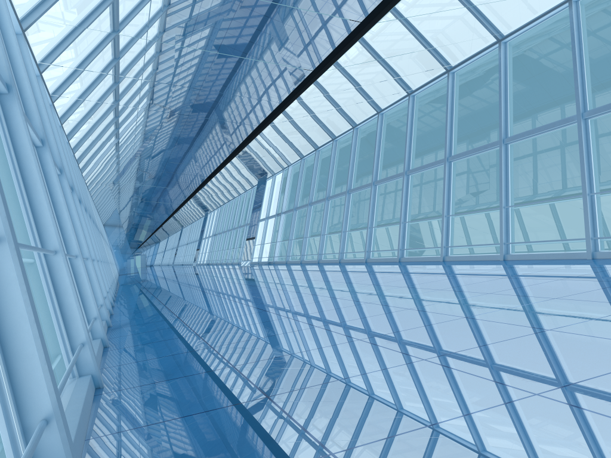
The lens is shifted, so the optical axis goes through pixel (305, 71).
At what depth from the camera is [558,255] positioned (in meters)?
8.29

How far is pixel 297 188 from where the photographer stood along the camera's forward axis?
75.6ft

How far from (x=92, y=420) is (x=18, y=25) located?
21.2ft

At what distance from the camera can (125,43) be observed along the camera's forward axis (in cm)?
819

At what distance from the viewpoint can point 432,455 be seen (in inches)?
71.8

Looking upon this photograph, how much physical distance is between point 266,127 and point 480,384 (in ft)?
33.2

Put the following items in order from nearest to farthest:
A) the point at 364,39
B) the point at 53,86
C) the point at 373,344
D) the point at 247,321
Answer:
the point at 373,344, the point at 247,321, the point at 364,39, the point at 53,86

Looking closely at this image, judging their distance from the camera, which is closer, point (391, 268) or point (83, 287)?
point (83, 287)

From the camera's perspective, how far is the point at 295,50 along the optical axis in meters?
8.01

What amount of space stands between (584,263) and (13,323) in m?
7.51

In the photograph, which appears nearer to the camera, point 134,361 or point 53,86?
point 134,361

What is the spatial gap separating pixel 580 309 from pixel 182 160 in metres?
14.2

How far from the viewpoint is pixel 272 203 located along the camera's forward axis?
25.0m

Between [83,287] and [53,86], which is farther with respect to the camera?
[53,86]

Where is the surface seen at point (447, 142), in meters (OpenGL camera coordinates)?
(3.44, -1.71, -12.26)

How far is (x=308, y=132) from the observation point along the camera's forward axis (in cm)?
1565

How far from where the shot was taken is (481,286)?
618 cm

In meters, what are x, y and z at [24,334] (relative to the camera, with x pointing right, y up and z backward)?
(-1.05, -0.98, -1.88)

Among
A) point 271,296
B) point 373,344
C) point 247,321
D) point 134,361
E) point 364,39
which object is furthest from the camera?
point 271,296

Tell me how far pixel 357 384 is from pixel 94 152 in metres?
15.3

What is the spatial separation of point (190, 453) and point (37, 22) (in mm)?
7007

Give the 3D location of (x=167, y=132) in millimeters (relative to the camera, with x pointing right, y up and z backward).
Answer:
(-3639, -1615, -13365)

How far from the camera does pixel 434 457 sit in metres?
1.80
